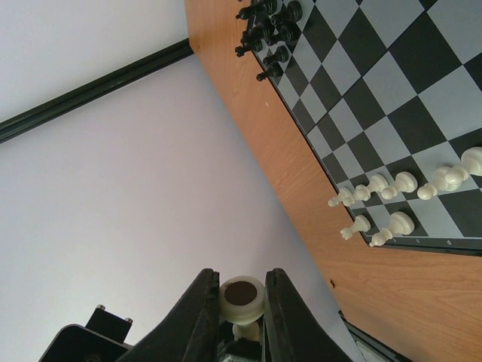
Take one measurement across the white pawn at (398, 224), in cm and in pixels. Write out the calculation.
Physical size ≈ 3.0 cm
Endpoints: (375, 234), (411, 219)
Size in the image = √((411 - 375)² + (234 - 219)²) = 39 px
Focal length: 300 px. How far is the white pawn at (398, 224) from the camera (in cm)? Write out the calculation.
Distance = focal length × physical size / size in the image = 300 × 3.0 / 39 = 23.1 cm
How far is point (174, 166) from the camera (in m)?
0.70
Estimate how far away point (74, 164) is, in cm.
67.9
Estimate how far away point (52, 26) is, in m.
0.50
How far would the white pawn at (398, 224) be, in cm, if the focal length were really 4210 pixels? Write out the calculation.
Distance = focal length × physical size / size in the image = 4210 × 3.0 / 39 = 323.8 cm
